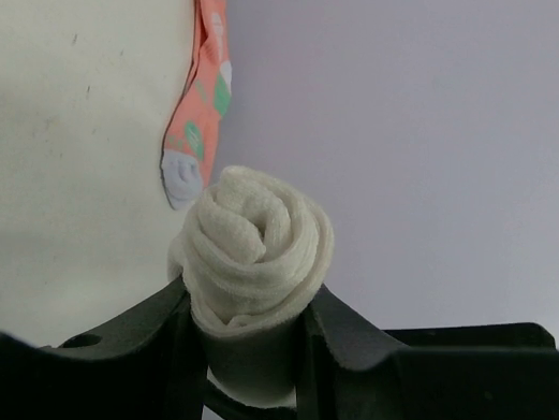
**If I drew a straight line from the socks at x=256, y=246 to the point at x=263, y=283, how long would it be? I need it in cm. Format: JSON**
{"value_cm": 0.8}

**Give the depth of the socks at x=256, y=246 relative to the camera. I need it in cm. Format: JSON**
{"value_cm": 9.5}

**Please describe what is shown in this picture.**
A black gripper holds a rolled-up piece of white fabric, with a patterned orange fabric item lying on a pale surface behind it.

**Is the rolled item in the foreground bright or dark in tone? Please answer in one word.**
Bright

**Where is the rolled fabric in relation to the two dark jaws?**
It is between the two jaws.

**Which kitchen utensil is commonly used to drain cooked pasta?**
A colander

